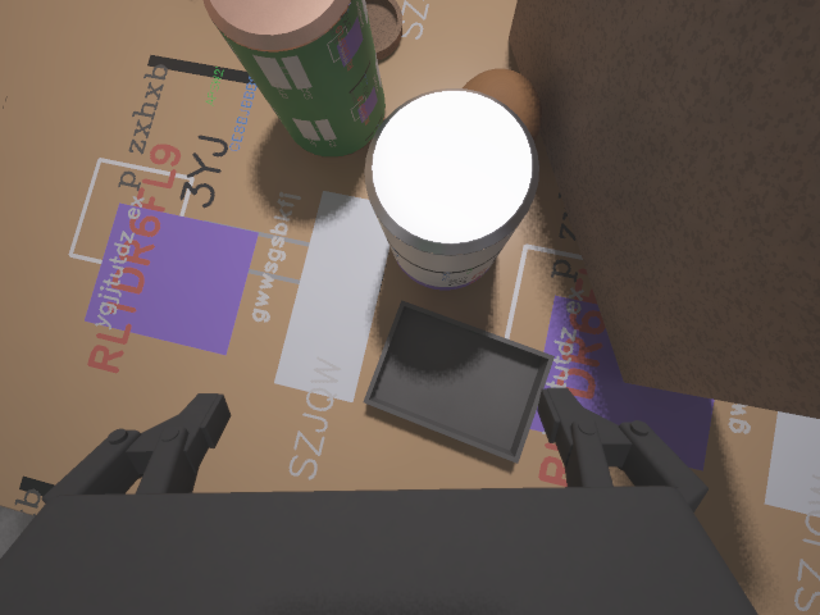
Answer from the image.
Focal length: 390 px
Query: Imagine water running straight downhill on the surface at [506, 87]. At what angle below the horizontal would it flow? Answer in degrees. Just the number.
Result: 9
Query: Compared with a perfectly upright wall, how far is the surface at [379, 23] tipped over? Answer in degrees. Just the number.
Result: 90
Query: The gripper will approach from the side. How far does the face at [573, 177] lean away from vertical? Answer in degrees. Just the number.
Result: 0
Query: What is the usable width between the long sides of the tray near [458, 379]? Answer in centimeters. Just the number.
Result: 6
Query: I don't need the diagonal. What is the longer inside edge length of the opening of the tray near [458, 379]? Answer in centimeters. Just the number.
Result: 10
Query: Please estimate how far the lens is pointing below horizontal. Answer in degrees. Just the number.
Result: 83
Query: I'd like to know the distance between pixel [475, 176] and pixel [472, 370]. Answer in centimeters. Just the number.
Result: 14
